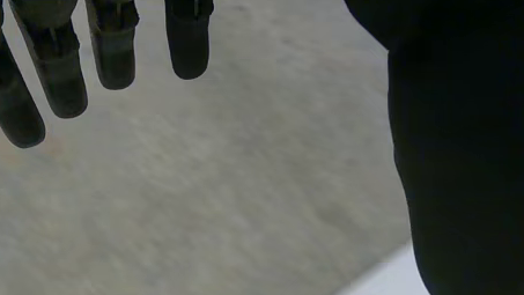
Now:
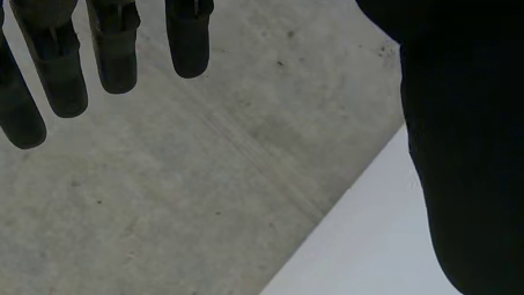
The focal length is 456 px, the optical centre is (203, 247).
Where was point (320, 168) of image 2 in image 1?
[362, 248]
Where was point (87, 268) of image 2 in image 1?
[184, 288]
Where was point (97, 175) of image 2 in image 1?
[204, 226]
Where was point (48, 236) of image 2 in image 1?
[163, 262]
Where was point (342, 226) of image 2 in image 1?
out of view
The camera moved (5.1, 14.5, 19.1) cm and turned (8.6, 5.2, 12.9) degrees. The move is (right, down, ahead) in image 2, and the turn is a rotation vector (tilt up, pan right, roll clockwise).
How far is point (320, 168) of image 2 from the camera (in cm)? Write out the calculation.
Same point in image 1: (362, 248)
Lens distortion: small
Without the rotation = (362, 248) rotated by (-8.6, -5.2, -12.9) degrees = (322, 285)
Shift in y = 285 − 168 = 117 px
Pixels from centre = 285 − 247 = 38 px
Depth = (focal length × move down − pixels from centre × move ahead) / shift = (456 × 14.5 − 38 × 19.1) / 117 = (6612 − 725.8) / 117 = 5886.2 / 117 = 50.3 cm
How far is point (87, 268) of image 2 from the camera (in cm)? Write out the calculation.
Same point in image 1: (184, 288)
Lens distortion: small
Without the rotation = (184, 288) rotated by (-8.6, -5.2, -12.9) degrees = (159, 367)
Shift in y = 367 − 268 = 99 px
Pixels from centre = 367 − 247 = 120 px
Depth = (focal length × move down − pixels from centre × move ahead) / shift = (456 × 14.5 − 120 × 19.1) / 99 = (6612 − 2292) / 99 = 4320 / 99 = 43.6 cm
